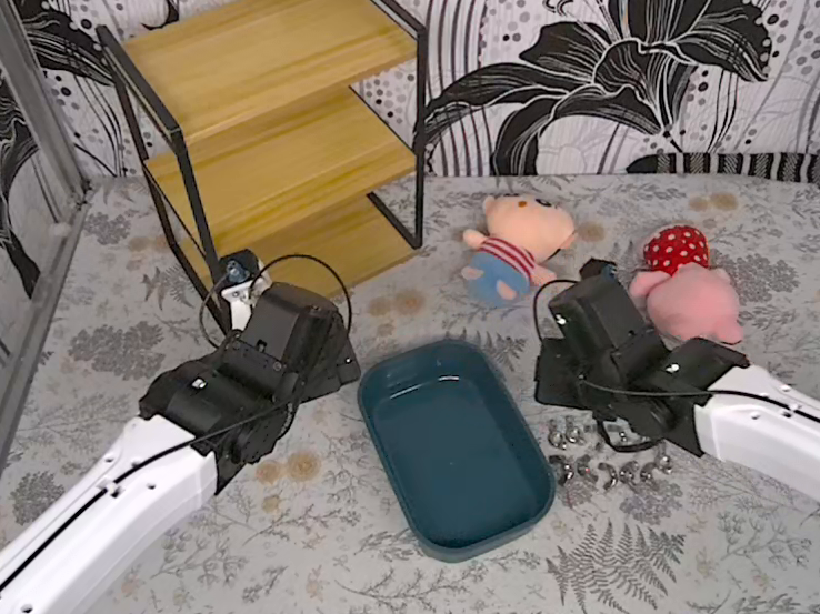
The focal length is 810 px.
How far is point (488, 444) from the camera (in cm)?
95.0
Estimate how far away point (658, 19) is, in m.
1.078
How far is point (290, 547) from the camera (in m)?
0.887
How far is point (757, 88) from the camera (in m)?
1.159
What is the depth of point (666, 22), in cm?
108.2
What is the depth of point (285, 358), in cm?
60.9
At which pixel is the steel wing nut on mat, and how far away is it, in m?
(567, 436), 0.962 m
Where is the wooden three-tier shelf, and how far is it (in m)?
(285, 120), 1.084 m
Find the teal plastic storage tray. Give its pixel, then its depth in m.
(469, 479), 0.928 m
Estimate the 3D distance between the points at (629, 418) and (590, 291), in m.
0.108
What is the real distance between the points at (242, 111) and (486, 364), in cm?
39.7
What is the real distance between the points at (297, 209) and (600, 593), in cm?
54.5
